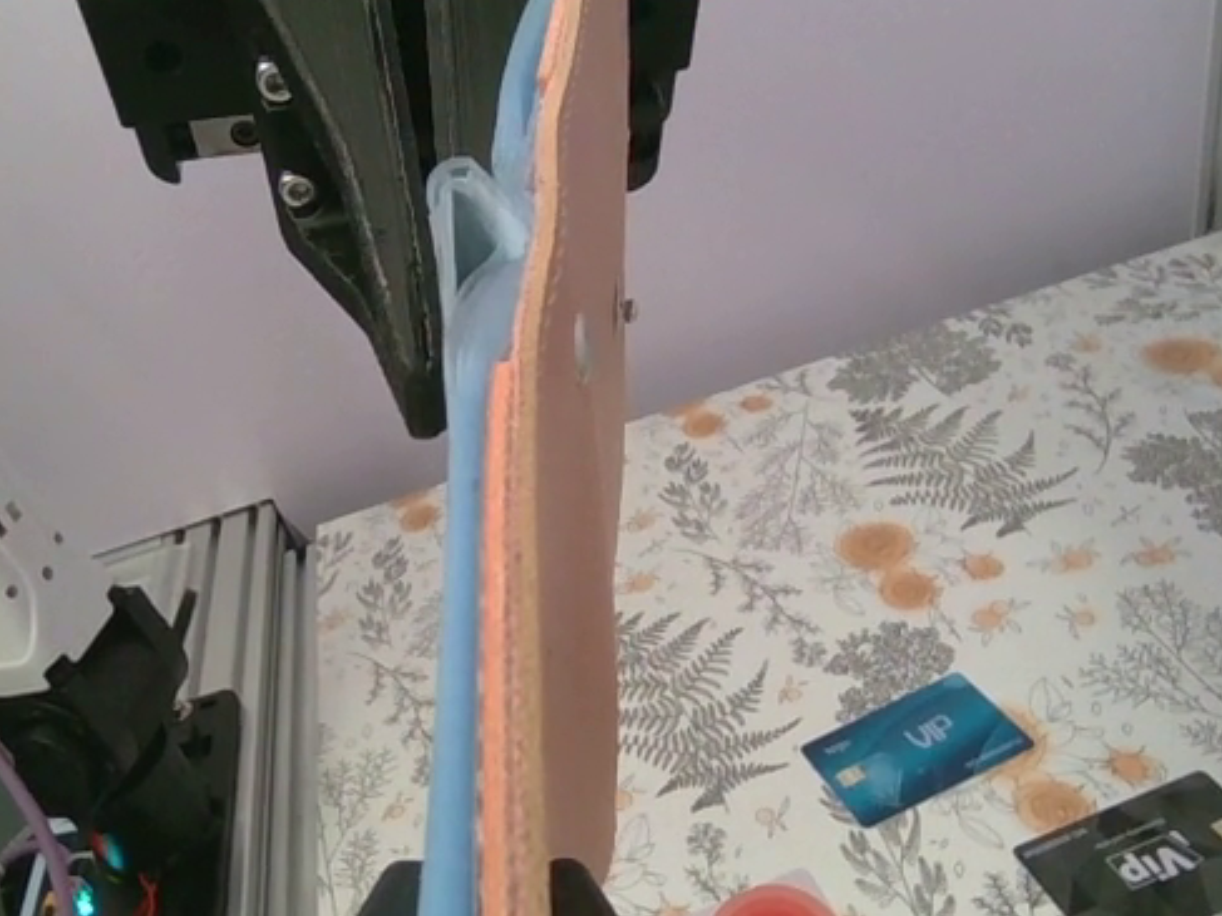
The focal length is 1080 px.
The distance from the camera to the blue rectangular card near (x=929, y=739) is 483 millimeters.
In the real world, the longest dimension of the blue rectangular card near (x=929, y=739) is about 85 millimeters.
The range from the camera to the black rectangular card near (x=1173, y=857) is 409 millimeters.
